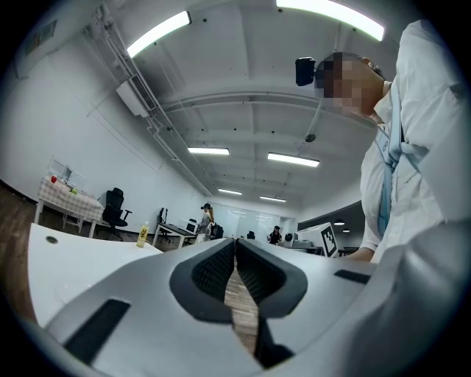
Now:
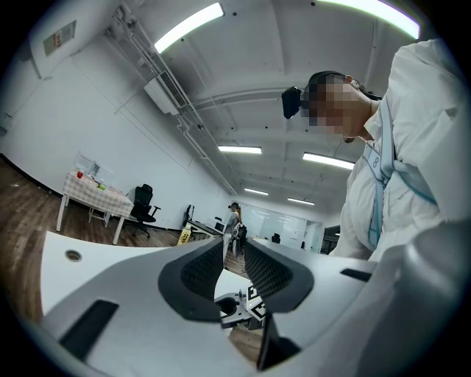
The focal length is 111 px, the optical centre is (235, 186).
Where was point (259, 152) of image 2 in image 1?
[227, 153]
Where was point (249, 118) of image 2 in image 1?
[218, 120]
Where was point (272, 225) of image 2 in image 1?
[248, 223]
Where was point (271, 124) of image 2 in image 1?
[240, 126]
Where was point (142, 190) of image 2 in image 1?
[113, 194]
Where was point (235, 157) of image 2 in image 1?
[208, 159]
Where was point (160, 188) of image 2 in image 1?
[132, 191]
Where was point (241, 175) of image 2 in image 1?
[215, 176]
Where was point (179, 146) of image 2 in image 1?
[150, 148]
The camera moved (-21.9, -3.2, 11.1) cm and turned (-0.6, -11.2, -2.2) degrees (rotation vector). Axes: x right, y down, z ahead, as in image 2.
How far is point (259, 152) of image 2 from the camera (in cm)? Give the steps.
Same point in image 1: (227, 153)
Lens distortion: small
Corrected for the turn = (227, 153) rotated by (0.6, 11.2, 2.2) degrees = (250, 152)
Parallax in x = 250 - 259 = -9 px, too small to triangulate
Depth ≈ 256.5 cm
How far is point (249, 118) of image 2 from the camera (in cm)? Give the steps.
Same point in image 1: (218, 120)
Lens distortion: too large to triangulate
Depth ≈ 261.6 cm
